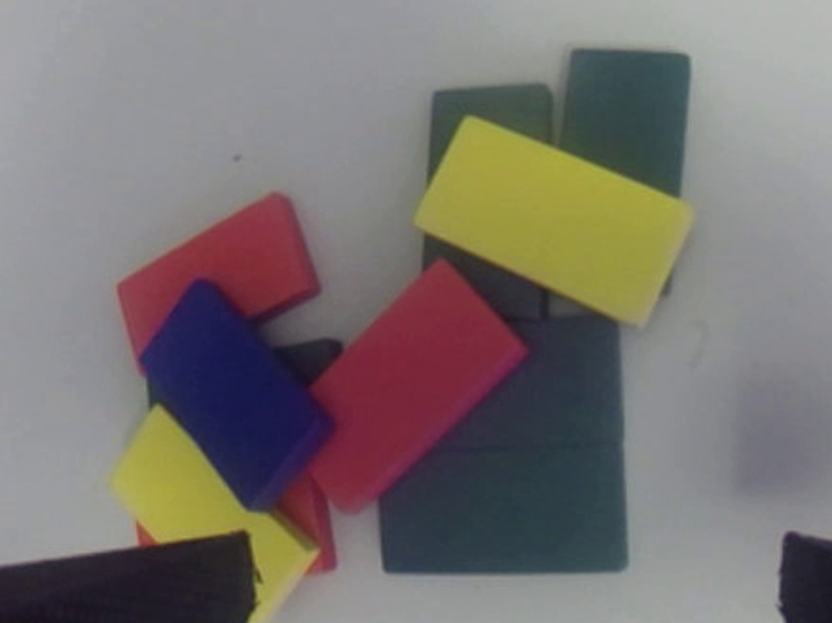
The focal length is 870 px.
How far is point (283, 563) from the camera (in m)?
0.144
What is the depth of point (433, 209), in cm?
14.3
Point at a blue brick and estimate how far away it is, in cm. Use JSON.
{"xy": [232, 389], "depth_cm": 14.5}
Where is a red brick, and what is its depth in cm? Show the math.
Position in the image: (416, 381)
Edges: (305, 479), (485, 305)
Span in the image = sqrt((485 - 305)^2 + (479 - 305)^2) = 250 px
Actual span ≈ 4.3 cm
Depth = focal length * actual span / span in the image = 870 * 4.3 / 250 = 15.0 cm
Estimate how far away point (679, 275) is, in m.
0.143
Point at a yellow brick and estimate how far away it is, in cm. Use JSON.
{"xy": [552, 218], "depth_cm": 13.7}
